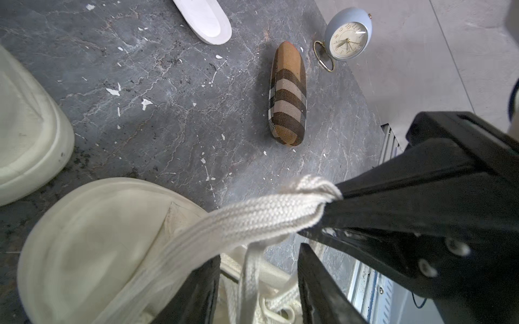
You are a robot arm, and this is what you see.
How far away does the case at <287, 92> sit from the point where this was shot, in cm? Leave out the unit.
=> 24.2
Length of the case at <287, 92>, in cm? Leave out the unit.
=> 15.3
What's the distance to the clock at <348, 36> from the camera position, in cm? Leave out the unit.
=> 36.0
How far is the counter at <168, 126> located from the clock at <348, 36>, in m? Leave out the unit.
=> 0.376
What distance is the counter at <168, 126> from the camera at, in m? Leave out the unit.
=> 0.177
